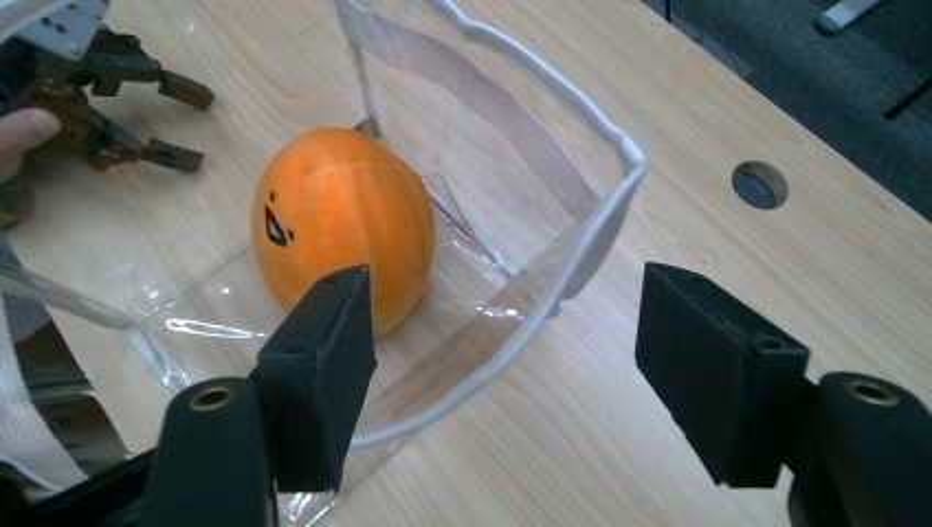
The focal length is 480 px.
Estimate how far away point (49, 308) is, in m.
0.354
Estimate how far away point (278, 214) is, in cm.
26.0
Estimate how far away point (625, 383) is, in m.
0.349
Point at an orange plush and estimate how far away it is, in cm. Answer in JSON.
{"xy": [341, 205], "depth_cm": 24.9}
